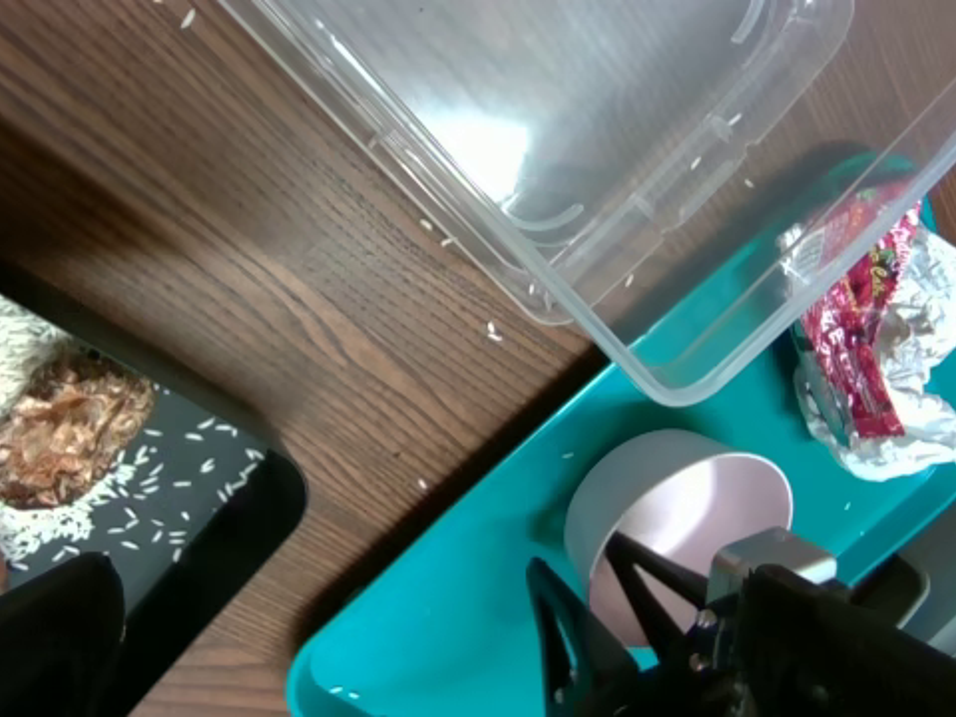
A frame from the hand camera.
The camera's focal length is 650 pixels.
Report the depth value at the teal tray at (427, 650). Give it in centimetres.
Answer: 35.5 cm
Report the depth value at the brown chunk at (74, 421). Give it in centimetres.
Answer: 21.8 cm
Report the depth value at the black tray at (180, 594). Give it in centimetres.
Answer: 27.4 cm
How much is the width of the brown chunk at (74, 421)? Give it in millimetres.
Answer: 36 mm
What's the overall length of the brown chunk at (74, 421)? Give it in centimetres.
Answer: 6.3 cm
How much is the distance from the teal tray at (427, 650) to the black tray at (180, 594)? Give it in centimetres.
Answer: 14.5 cm
